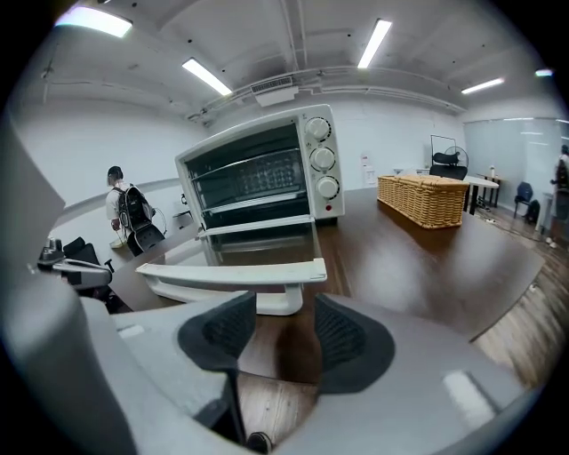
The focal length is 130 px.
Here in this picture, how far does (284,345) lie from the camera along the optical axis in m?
0.098

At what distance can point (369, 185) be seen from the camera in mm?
3216

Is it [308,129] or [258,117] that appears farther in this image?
[258,117]

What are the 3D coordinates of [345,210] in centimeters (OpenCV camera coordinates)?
(19.4, -5.9, 41.7)

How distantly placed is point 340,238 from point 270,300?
185mm

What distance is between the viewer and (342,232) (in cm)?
28.1

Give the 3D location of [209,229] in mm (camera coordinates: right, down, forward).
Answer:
(-233, 5, 376)

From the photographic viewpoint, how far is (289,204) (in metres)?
0.335

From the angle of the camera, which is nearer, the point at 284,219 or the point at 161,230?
the point at 284,219

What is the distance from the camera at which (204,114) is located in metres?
2.565

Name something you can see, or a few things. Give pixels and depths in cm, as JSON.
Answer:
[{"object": "handle", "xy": [232, 274], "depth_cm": 12.4}]

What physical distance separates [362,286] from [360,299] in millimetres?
19

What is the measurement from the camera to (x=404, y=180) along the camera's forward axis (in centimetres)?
26.3

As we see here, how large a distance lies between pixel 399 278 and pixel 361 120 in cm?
422.8

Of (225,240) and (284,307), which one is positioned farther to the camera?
(225,240)

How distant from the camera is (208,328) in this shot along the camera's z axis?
4.7 centimetres

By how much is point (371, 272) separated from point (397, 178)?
0.304 metres

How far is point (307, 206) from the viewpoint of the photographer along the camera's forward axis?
1.083 feet
